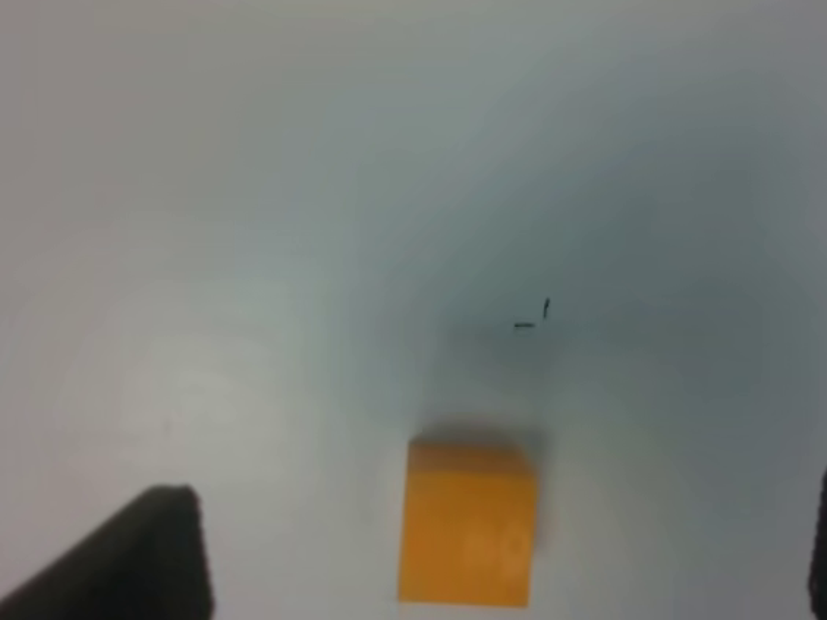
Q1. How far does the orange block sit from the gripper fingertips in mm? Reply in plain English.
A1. It measures 160 millimeters.

